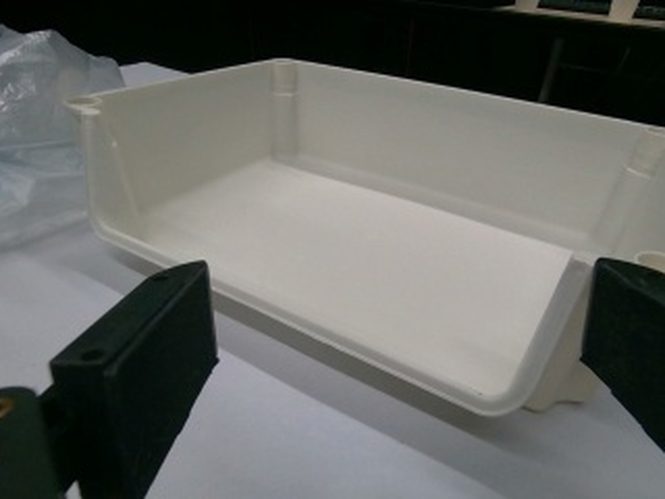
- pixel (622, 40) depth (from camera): 39.3 inches.
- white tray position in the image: (587, 169)
